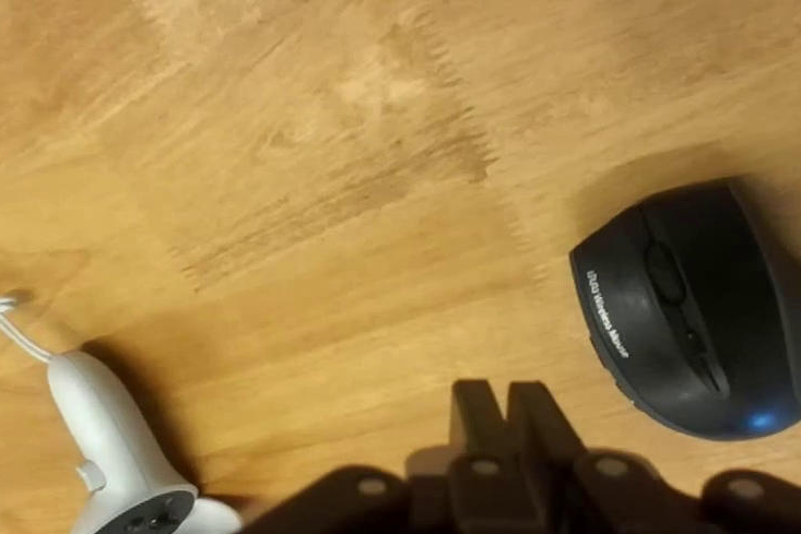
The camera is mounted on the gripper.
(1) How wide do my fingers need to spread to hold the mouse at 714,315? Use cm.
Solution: 6.6
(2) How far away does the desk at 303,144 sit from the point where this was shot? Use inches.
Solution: 11.1
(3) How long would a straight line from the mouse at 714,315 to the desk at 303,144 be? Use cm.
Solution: 14.6
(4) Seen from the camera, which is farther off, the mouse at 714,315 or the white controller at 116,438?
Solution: white controller
